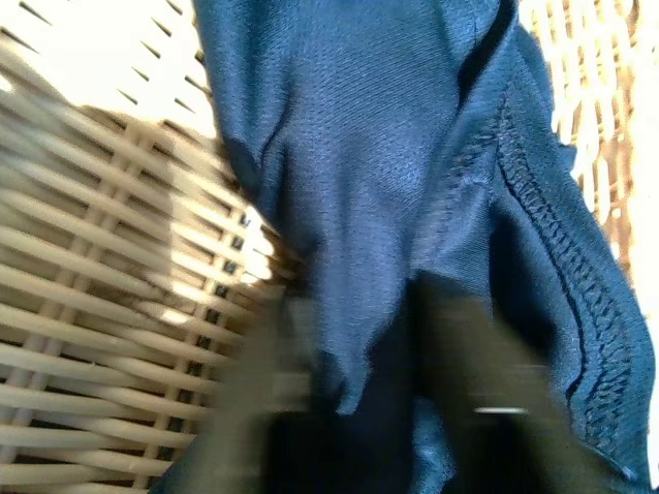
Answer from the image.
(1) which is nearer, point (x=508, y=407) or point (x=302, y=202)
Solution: point (x=508, y=407)
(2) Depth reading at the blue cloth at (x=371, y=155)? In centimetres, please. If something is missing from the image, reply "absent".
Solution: 8.9 centimetres
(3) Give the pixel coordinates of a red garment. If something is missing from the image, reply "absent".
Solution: absent
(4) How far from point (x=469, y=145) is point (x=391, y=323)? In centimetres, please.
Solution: 5.0 centimetres
